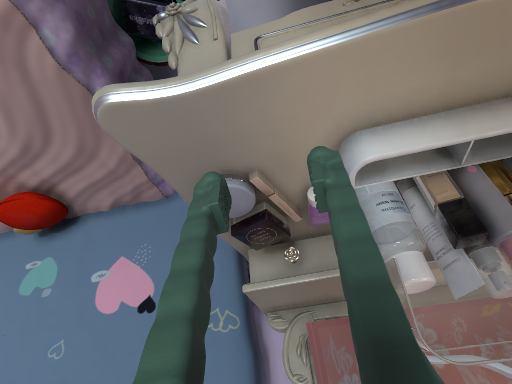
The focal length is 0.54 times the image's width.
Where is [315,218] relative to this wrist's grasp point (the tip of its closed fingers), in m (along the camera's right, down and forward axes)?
(0.086, 0.049, 0.276)

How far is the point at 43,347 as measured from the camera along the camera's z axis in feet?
2.286

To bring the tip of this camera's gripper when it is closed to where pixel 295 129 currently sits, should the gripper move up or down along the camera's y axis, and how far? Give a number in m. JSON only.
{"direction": "up", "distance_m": 0.066}

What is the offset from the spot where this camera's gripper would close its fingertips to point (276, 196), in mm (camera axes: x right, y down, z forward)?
(22, 14, 234)

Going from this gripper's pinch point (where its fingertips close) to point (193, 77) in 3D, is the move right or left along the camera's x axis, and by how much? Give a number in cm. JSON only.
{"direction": "left", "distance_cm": 7.0}

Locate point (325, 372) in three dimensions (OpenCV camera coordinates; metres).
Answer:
(0.118, 0.306, 0.484)

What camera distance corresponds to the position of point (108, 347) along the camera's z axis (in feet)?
2.162

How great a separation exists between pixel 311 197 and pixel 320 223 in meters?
0.093

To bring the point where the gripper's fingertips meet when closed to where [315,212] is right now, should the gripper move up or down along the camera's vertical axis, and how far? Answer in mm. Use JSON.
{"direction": "down", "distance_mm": 38}

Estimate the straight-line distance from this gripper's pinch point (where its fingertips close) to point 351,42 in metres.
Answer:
0.176

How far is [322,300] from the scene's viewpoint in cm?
54.5

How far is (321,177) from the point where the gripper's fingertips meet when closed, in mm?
45

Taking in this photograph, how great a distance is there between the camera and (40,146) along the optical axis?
2.365ft

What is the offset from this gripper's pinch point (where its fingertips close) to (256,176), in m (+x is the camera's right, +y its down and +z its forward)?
(-0.007, -0.013, 0.201)

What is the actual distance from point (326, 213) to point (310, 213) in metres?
0.024

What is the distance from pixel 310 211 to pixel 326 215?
26mm

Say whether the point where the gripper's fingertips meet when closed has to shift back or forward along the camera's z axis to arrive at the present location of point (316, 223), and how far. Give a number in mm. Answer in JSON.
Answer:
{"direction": "forward", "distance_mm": 304}

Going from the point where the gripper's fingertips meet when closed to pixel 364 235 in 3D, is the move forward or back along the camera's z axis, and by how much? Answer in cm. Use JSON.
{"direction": "back", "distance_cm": 8.1}

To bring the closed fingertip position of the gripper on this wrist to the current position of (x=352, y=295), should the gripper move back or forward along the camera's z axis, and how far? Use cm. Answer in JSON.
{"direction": "back", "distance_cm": 10.1}

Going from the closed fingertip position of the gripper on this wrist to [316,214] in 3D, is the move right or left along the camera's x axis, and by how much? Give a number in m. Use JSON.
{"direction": "right", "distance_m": 0.084}
